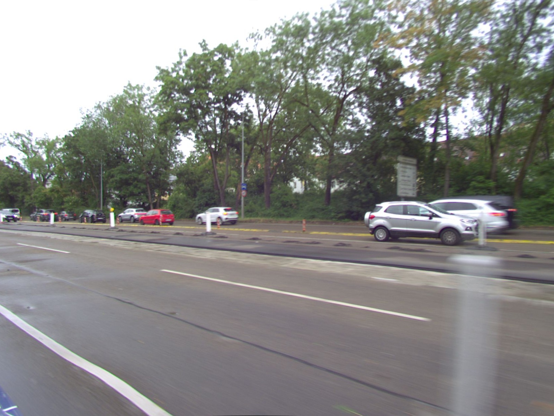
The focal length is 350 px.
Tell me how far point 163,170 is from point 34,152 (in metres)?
39.1

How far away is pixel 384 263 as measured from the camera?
9.02 metres

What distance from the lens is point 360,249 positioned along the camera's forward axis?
1183cm

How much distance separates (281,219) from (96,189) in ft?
116

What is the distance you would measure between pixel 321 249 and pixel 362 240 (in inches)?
151

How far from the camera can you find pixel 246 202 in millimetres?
35541

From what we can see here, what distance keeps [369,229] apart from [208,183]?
25.4 m

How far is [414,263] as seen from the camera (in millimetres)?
8784

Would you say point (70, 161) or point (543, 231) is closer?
point (543, 231)

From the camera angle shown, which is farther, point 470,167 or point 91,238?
point 470,167

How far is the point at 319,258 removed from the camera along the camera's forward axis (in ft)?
33.3

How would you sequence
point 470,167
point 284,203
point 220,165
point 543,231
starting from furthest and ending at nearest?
point 220,165 → point 284,203 → point 470,167 → point 543,231

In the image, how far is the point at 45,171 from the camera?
56.4 m

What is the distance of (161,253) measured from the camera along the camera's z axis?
1106 cm

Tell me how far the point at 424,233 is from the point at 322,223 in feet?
43.5

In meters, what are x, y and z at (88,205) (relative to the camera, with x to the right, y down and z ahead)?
(-32.34, -0.40, 57.32)

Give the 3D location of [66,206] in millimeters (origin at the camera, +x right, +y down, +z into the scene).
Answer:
(-34549, -202, 54725)

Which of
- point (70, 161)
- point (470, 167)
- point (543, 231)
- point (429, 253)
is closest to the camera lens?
point (429, 253)

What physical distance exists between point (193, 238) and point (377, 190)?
14.6 metres

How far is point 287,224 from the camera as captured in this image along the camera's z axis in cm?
2734

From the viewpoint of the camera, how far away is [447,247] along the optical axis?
11.9m

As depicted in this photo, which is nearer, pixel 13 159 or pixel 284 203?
pixel 284 203

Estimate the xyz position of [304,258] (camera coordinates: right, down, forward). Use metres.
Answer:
(0.81, 1.45, 10.26)
